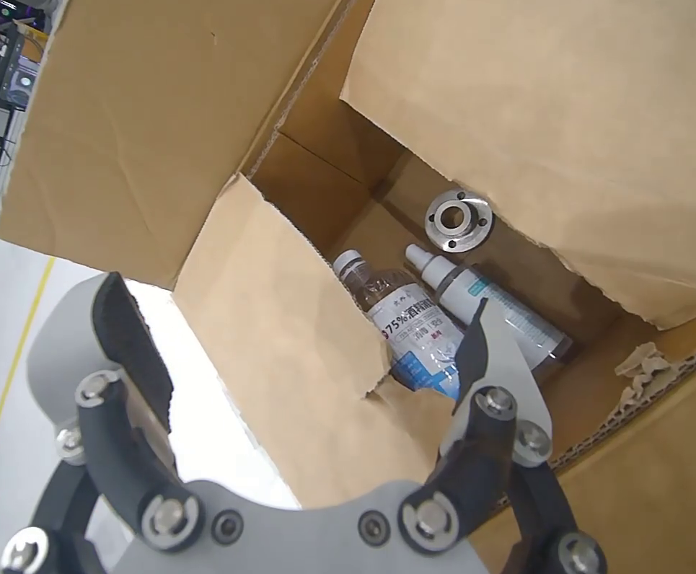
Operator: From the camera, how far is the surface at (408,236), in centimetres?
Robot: ~33.2 cm
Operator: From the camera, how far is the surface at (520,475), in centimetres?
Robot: ~8.0 cm
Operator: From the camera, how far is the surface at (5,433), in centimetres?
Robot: ~247.9 cm
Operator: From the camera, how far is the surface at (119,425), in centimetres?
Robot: ~6.4 cm
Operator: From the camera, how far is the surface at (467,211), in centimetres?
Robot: ~28.3 cm
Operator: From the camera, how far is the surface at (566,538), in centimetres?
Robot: ~6.7 cm
